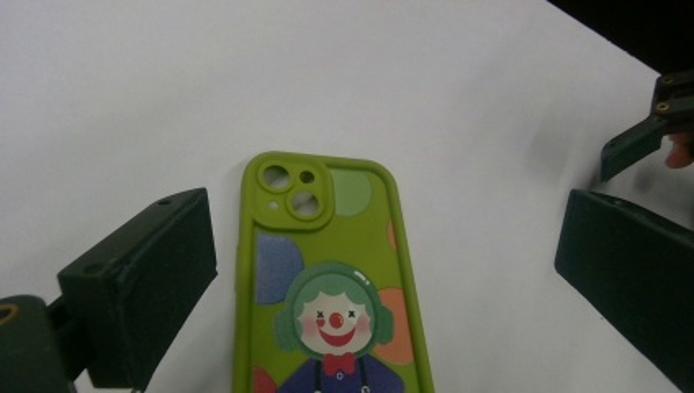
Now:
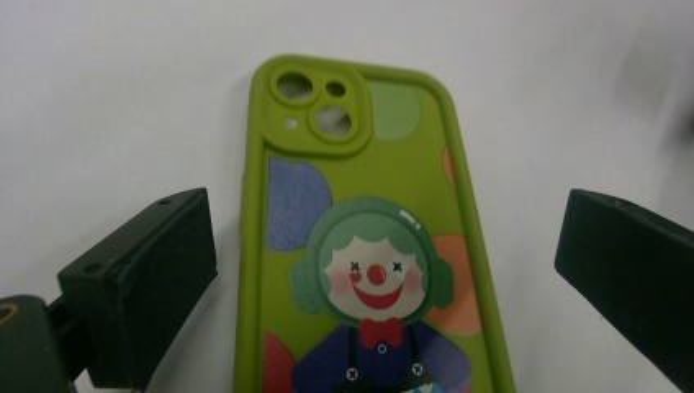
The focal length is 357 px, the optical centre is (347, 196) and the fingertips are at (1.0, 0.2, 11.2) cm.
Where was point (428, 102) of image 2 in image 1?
[377, 184]
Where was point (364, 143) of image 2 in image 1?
[328, 219]
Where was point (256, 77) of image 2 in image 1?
[247, 170]
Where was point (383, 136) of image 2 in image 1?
[342, 213]
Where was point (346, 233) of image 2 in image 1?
[314, 289]
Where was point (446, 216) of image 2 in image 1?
[388, 274]
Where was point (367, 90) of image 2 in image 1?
[330, 177]
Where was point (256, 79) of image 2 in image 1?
[247, 171]
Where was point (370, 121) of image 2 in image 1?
[332, 202]
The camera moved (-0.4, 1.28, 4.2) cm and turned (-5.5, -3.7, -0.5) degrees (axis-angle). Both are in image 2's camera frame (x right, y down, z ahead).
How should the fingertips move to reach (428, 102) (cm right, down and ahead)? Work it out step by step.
Same point in image 1: (377, 184)
Lens distortion: small
Without the rotation = (377, 184) rotated by (5.5, 3.7, 0.5) degrees = (401, 150)
Disparity in y = 150 − 102 = 48 px
Pixels from centre = 150 − 196 = -46 px
Depth = (focal length × move down − pixels from centre × move ahead) / disparity = (357 × 1.28 − (-46) × 4.2) / 48 = (456.96 − (-193.2)) / 48 = 650.16 / 48 = 13.5 cm
Right of the camera = (x − centre x) × depth / focal length = (428 − 347) × 13.5 / 357 = 3.1 cm
Down from the camera = (y − centre y) × depth / focal length = (102 − 196) × 13.5 / 357 = -3.6 cm
From the fingertips = (right, down, depth) − fingertips = (3.1, -3.6, 13.5) − (1.0, 0.2, 11.2) = (2.1, -3.8, 2.3) cm
Is that point where the fingertips would close? no
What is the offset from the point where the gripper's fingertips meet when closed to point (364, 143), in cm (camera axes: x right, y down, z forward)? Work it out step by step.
Same point in image 1: (328, 219)
Lens distortion: small
Without the rotation = (328, 219) rotated by (5.5, 3.7, 0.5) degrees = (351, 185)
Disparity in y = 185 − 143 = 42 px
Pixels from centre = 185 − 196 = -11 px
Depth = (focal length × move down − pixels from centre × move ahead) / disparity = (357 × 1.28 − (-11) × 4.2) / 42 = (456.96 − (-46.2)) / 42 = 503.16 / 42 = 12.0 cm
Right of the camera = (x − centre x) × depth / focal length = (364 − 347) × 12.0 / 357 = 0.6 cm
Down from the camera = (y − centre y) × depth / focal length = (143 − 196) × 12.0 / 357 = -1.8 cm
From the fingertips = (right, down, depth) − fingertips = (0.6, -1.8, 12.0) − (1.0, 0.2, 11.2) = (-0.4, -2.0, 0.8) cm
Is that point where the fingertips would close? maybe
